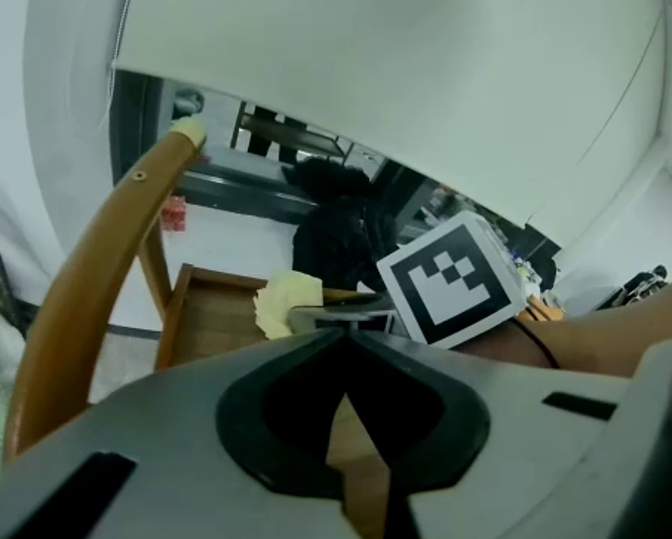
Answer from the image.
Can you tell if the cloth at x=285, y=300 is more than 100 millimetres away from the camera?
Yes
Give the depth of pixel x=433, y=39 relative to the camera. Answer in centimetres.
About 28.5 centimetres
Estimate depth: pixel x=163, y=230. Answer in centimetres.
About 48.1 centimetres
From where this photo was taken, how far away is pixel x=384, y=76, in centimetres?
About 34.5 centimetres
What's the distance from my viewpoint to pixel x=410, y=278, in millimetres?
About 127 millimetres
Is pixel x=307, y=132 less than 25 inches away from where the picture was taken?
No
